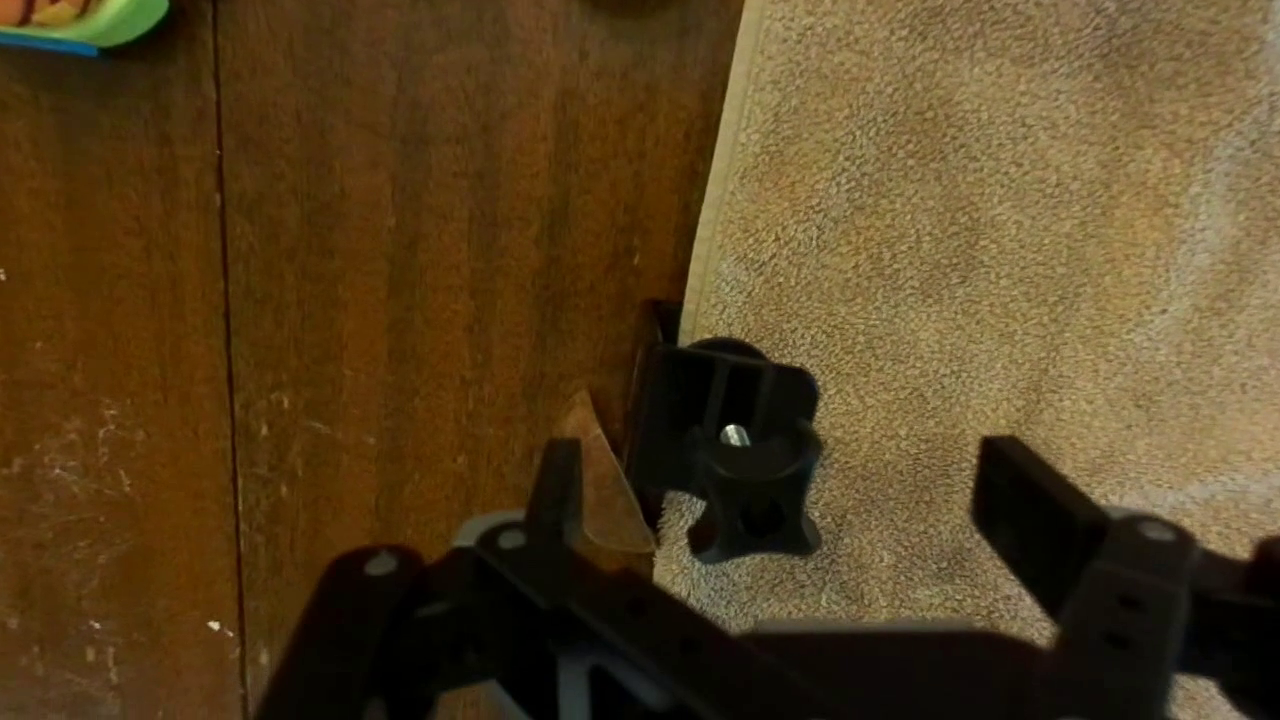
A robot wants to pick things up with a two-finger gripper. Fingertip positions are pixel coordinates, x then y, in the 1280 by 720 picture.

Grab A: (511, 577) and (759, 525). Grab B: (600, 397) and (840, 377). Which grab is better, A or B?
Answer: B

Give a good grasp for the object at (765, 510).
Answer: [[593, 472], [850, 395]]

